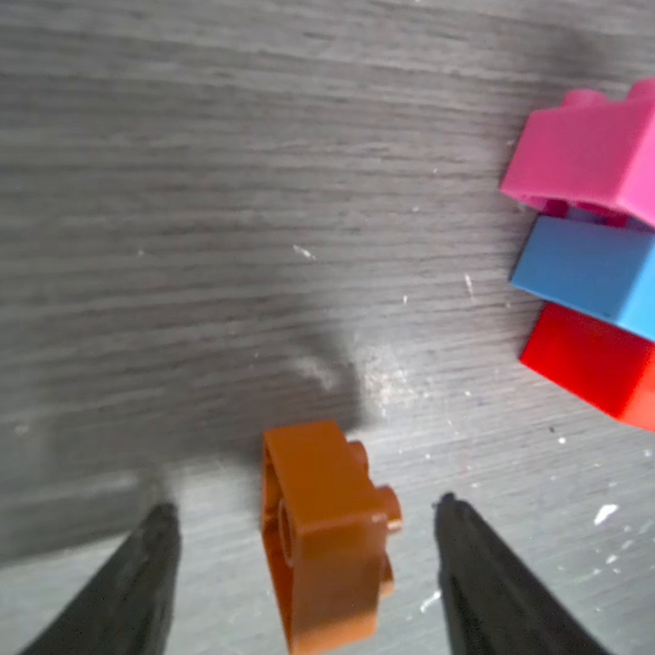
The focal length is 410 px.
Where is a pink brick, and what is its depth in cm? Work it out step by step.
Pixel: (636, 158)
Opposite edges: (614, 215), (649, 78)
Size in the image = √((649 − 614)² + (215 − 78)²) = 141 px
Real size ≈ 2.8 cm
Distance = focal length × real size / size in the image = 410 × 2.8 / 141 = 8.1 cm
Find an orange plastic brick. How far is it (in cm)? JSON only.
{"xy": [327, 516], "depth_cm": 7.5}
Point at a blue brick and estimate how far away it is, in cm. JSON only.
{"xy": [620, 275], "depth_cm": 8.7}
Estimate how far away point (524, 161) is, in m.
0.098
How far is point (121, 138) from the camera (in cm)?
7.5
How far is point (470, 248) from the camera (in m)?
0.106
